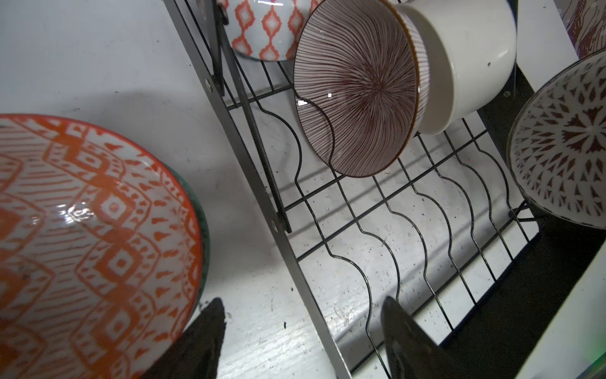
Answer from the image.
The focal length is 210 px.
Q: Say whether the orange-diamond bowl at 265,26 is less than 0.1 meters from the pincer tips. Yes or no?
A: no
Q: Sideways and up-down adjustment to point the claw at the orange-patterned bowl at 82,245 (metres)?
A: You'd go 0.122 meters left and 0.005 meters up.
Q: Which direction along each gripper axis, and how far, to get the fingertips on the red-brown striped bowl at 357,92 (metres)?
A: Measured from the fingertips in gripper coordinates, the red-brown striped bowl at 357,92 lies 0.052 meters right, 0.072 meters up and 0.142 meters forward.
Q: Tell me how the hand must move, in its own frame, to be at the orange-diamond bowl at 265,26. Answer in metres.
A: The hand-frame displacement from the fingertips to the orange-diamond bowl at 265,26 is 0.026 meters left, 0.116 meters up and 0.138 meters forward.
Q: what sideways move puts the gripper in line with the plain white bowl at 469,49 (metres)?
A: 0.114 meters right to line up with the plain white bowl at 469,49.
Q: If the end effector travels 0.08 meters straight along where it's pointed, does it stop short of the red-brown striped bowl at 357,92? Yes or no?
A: yes
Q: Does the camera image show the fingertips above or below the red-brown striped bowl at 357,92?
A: In the camera image, the fingertips are below the red-brown striped bowl at 357,92.
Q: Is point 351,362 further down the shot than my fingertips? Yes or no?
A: Yes.
